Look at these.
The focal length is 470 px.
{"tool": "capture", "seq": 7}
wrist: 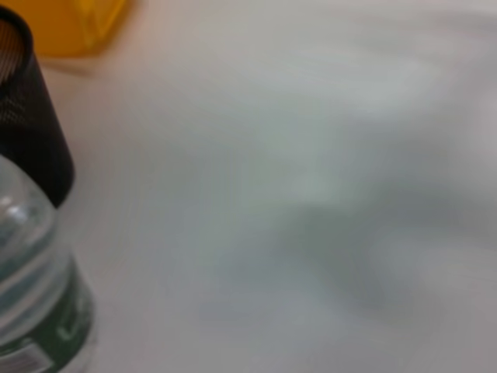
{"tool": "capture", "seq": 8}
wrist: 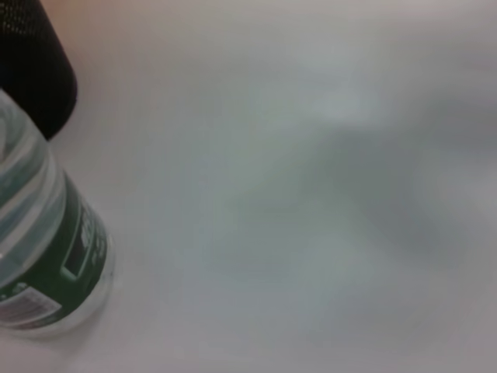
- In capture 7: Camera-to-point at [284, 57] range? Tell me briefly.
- It's roughly 39.4 cm from the lens.
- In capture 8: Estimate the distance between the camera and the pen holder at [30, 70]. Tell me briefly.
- Roughly 21.5 cm.
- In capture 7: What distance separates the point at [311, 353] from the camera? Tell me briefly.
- Close to 25.5 cm.
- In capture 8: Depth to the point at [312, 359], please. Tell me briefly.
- 21.1 cm.
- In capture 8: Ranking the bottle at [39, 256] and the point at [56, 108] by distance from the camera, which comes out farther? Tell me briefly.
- My answer is the point at [56, 108].
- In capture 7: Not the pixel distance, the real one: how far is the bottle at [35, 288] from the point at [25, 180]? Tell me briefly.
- Estimated: 3.9 cm.
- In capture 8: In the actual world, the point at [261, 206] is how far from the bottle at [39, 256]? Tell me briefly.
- That's roughly 11.9 cm.
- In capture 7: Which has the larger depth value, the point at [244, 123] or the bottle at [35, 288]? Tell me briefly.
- The point at [244, 123] is farther.
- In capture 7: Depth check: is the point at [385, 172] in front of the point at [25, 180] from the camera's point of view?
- nope
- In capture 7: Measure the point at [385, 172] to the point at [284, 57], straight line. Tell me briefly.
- Close to 13.3 cm.
